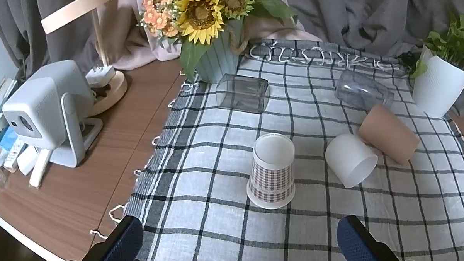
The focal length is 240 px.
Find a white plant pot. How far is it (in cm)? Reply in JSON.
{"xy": [439, 87], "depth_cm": 37.8}
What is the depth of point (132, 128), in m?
0.468
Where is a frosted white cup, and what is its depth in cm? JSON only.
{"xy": [349, 157], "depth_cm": 31.0}
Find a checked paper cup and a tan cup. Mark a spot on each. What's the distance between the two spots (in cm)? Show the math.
Checked paper cup: pixel (271, 188), depth ~ 30.0 cm
Tan cup: pixel (381, 129), depth ~ 34.9 cm
Gap in the image plane ~ 21.4 cm
Depth gap = 34.9 - 30.0 = 4.9 cm
Total distance = sqrt(gap in the image plane**2 + depth gap**2) = sqrt(21.4**2 + 4.9**2) = 22.0 cm
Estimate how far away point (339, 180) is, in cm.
35.0
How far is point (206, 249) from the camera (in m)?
0.294
